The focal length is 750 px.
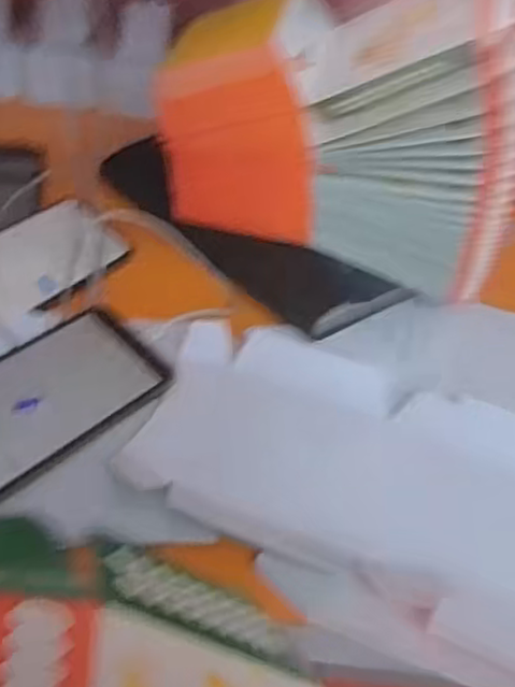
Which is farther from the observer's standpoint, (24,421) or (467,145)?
(467,145)

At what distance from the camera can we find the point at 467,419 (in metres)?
0.498

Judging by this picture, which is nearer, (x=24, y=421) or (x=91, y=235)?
(x=24, y=421)

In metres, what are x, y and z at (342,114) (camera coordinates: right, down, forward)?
(0.054, -0.152, 0.509)

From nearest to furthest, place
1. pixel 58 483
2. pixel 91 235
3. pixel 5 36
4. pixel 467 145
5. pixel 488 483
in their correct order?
pixel 58 483 < pixel 488 483 < pixel 467 145 < pixel 91 235 < pixel 5 36

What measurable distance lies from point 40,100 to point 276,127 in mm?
330

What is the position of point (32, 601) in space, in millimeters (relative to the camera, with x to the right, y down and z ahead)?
(-57, 66, 184)

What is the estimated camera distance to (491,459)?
47.1 centimetres

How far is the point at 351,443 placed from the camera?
1.540 feet

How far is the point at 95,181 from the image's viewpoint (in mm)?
644

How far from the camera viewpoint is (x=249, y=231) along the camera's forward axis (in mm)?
566

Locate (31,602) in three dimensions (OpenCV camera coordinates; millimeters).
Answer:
(-57, 66, 184)

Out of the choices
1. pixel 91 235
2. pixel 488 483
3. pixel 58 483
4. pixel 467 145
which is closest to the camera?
pixel 58 483

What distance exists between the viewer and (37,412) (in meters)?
0.423

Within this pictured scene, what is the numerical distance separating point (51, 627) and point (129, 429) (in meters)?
0.259

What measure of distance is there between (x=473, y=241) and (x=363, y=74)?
14.1 centimetres

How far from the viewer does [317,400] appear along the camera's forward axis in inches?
19.34

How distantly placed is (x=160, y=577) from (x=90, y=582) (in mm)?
33

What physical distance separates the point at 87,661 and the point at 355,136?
412 mm

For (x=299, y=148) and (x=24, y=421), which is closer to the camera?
(x=24, y=421)

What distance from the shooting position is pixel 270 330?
0.536 metres

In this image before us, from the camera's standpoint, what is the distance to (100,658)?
19.1 cm

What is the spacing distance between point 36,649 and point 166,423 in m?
0.272
